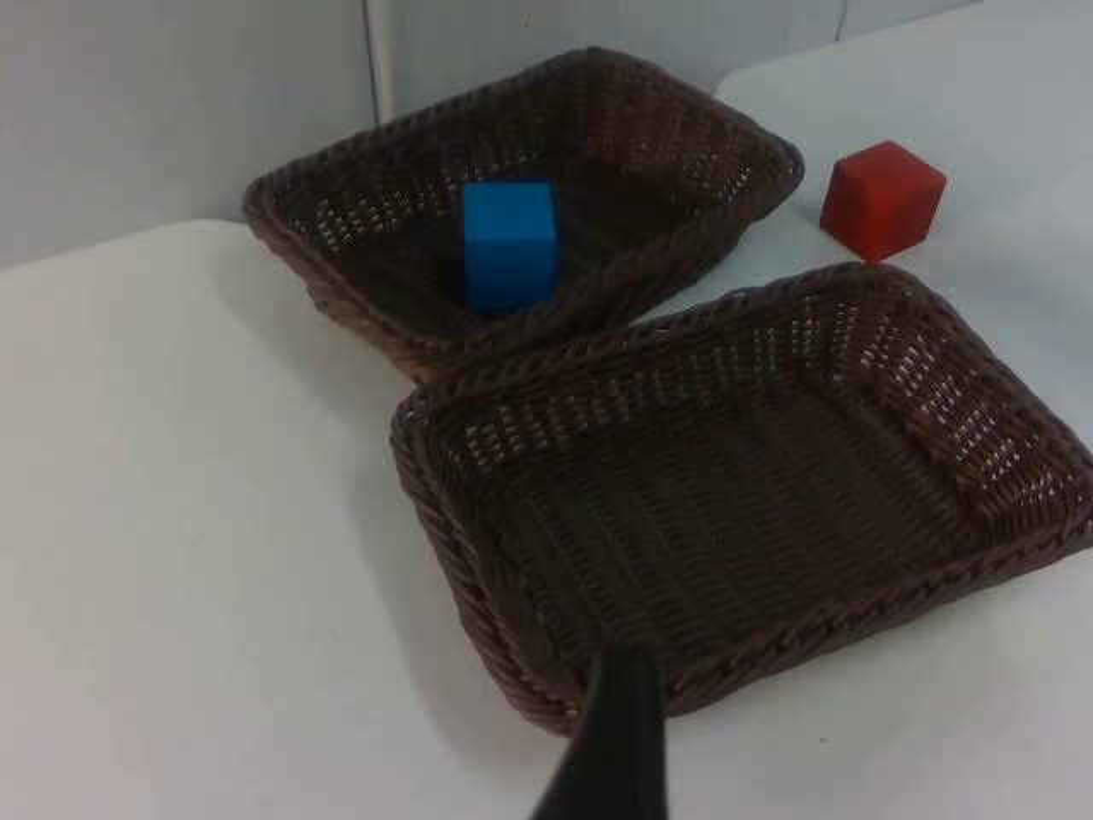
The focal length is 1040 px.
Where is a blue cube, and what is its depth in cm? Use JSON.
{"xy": [513, 243], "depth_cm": 56.1}
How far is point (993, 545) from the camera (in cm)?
49.8
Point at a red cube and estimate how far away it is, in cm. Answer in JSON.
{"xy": [882, 199], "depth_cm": 63.9}
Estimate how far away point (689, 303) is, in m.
0.637
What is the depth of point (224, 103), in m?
0.633
